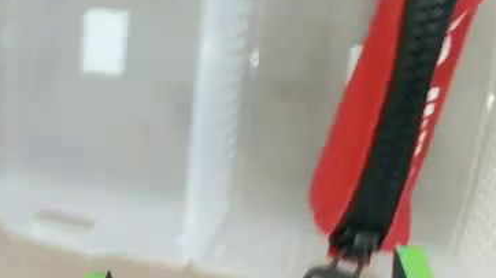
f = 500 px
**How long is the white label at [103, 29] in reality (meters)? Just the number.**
0.053

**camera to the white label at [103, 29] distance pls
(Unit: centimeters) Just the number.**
38.6

